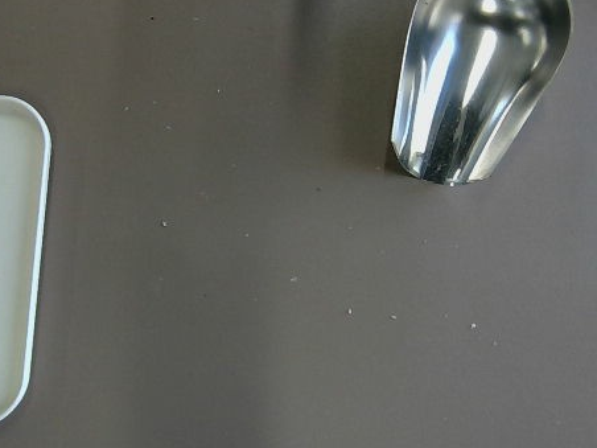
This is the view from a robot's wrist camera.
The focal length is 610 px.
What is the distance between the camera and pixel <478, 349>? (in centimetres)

It's roughly 40.6 cm from the lens.

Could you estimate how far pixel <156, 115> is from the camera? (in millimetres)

I'd estimate 419 mm.

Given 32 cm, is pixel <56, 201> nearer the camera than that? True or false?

False

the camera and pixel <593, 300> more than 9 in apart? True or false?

True

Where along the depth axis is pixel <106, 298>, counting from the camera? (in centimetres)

It's roughly 41.2 cm from the lens.

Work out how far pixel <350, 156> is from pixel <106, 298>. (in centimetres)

Roughly 19.1 cm in a straight line.

